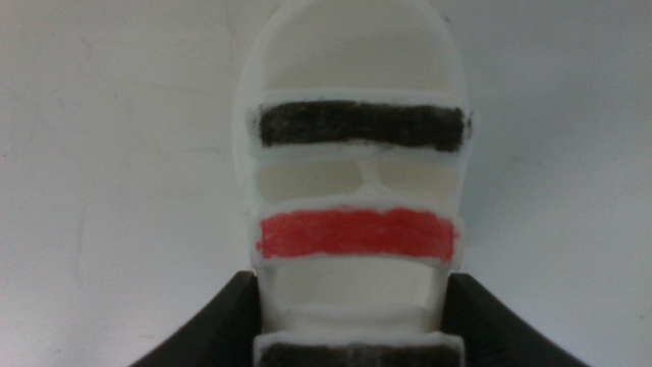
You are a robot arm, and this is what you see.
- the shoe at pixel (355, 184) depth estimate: 3.3 in
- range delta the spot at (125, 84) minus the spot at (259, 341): 1.5 in
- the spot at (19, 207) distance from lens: 5.3 in
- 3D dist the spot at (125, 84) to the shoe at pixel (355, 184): 3.0 in
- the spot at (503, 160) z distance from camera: 5.1 in
